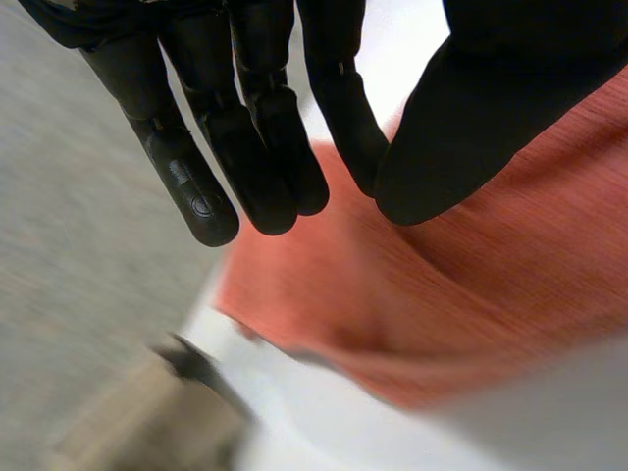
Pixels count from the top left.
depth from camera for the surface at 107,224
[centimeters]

47.7

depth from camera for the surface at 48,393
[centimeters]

45.1

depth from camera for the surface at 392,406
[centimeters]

17.8

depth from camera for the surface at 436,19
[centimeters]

36.5

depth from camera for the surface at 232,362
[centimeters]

34.1

